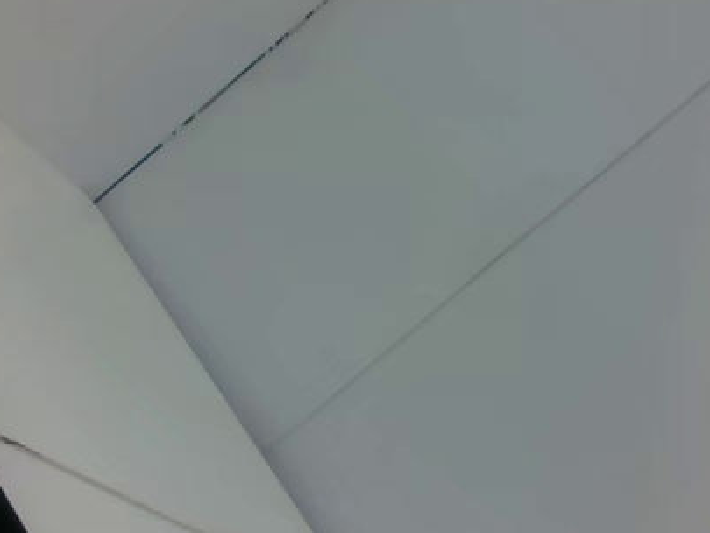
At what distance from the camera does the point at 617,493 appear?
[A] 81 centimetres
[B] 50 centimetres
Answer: A
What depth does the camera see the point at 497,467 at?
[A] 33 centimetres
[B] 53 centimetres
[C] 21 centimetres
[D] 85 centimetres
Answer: D
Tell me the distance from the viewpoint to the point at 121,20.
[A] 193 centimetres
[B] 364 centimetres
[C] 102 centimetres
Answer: C
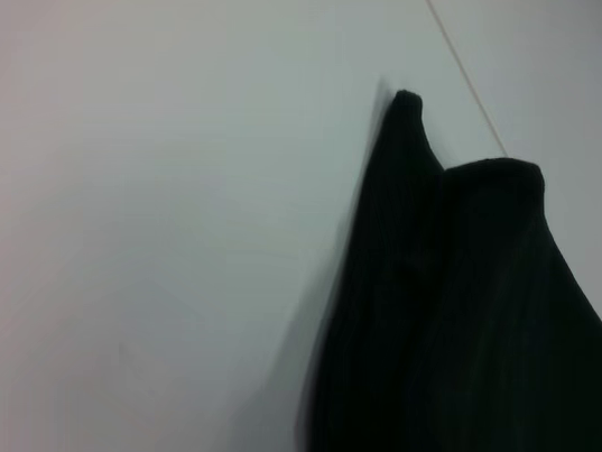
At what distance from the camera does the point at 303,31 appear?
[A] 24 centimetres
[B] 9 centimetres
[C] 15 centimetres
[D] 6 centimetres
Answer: A
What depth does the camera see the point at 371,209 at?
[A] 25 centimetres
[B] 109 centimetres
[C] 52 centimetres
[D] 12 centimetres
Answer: A
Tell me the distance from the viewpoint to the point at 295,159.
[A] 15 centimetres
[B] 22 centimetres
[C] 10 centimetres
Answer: B
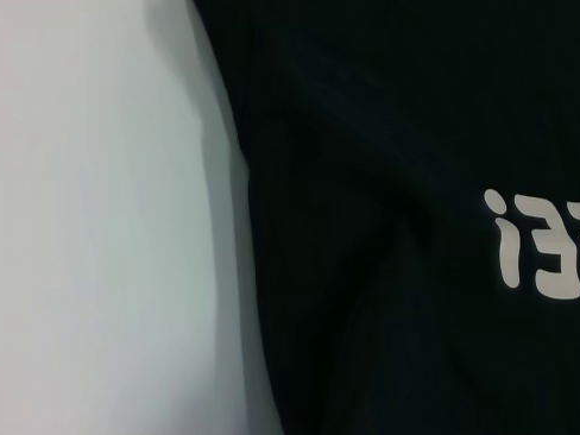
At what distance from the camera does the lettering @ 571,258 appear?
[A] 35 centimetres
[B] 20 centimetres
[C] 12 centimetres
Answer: A
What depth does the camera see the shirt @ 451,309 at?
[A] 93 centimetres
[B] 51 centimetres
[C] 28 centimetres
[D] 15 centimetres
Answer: C
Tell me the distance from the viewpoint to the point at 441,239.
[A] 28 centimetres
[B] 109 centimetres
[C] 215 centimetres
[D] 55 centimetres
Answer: A
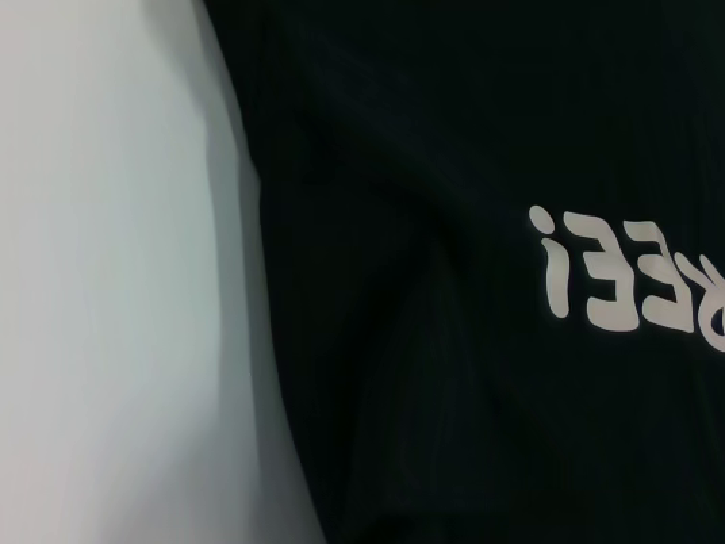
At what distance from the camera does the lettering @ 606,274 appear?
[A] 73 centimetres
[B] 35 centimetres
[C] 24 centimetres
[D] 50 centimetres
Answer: B
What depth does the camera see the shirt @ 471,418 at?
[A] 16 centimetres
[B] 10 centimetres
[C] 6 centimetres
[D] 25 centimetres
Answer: D
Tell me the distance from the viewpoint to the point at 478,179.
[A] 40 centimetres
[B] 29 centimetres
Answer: B
